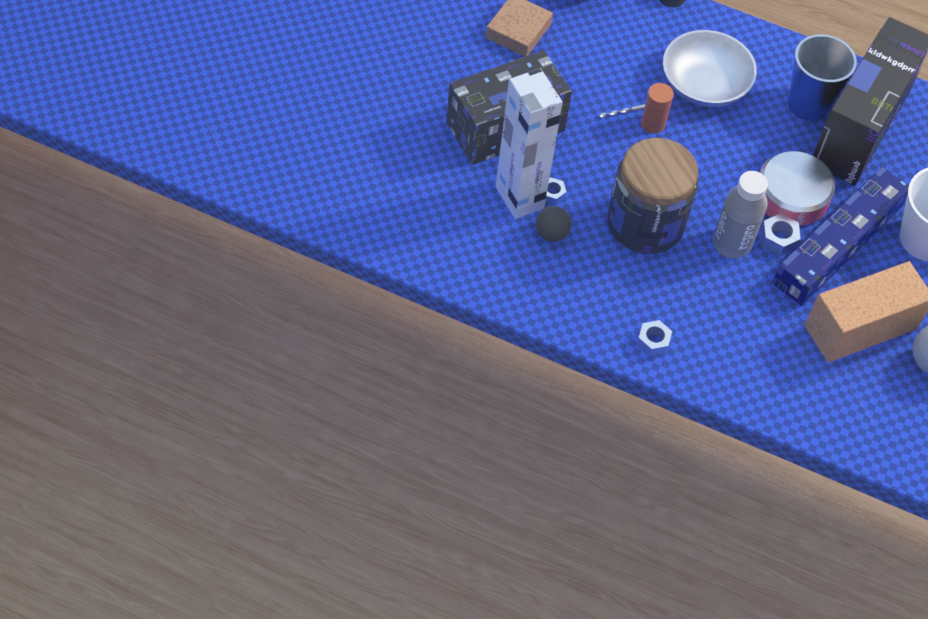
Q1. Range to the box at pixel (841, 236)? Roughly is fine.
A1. About 6 ft from the camera.

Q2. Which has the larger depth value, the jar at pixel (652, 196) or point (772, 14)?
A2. That's point (772, 14).

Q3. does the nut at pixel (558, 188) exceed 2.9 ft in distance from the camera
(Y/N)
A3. Y.

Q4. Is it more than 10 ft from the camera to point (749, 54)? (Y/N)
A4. N.

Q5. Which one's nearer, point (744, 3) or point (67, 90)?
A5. Point (67, 90) is nearer the lens.

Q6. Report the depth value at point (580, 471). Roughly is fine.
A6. 8 ft or so.

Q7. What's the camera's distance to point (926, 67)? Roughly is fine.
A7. 9 ft or so.

